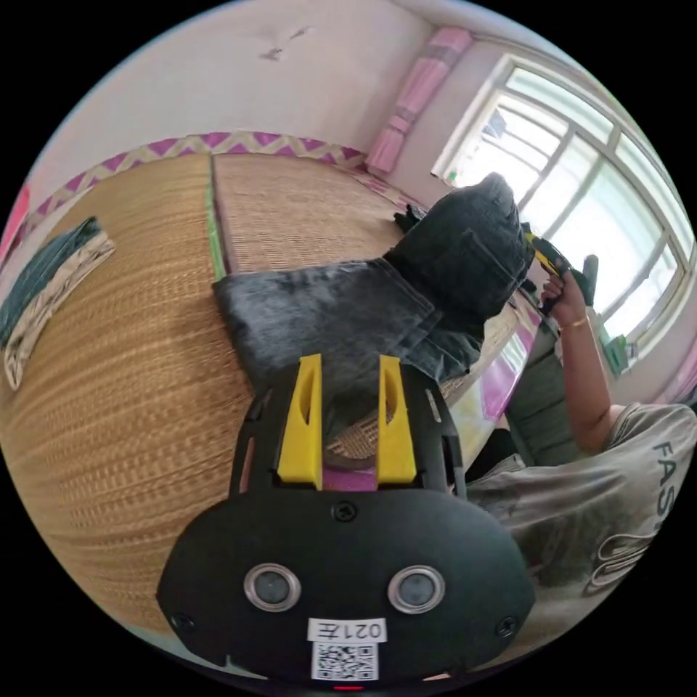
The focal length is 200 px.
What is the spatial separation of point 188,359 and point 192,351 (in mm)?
14

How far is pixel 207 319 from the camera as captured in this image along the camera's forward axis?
0.301 meters

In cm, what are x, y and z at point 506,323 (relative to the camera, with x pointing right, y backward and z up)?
(69.5, -76.4, 14.4)

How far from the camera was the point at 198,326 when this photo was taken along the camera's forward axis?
28.8cm

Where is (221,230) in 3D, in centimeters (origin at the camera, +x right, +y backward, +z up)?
(-36.0, -43.6, 34.5)

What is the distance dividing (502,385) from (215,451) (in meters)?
0.686

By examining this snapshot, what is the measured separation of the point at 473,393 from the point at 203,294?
0.626m

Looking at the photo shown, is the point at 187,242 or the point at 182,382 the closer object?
the point at 182,382

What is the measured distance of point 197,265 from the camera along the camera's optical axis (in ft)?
1.144

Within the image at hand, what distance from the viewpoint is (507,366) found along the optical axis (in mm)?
573

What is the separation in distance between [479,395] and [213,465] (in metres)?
0.552

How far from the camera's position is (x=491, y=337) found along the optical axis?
623 mm

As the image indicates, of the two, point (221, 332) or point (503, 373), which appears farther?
point (503, 373)

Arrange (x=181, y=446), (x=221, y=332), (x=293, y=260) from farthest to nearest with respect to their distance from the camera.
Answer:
(x=293, y=260) > (x=221, y=332) > (x=181, y=446)

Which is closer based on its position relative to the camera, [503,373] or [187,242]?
[187,242]

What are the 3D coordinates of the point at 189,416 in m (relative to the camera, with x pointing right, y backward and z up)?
(-0.223, -0.221, -0.083)

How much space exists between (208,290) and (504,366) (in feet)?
2.712

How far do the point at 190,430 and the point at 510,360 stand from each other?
0.875 meters

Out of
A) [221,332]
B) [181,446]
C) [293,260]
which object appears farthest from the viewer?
[293,260]

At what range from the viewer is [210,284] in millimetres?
337

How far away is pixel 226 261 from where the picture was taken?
15.07 inches

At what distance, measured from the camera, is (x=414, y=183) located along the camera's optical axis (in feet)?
5.522

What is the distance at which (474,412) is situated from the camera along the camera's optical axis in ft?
1.361
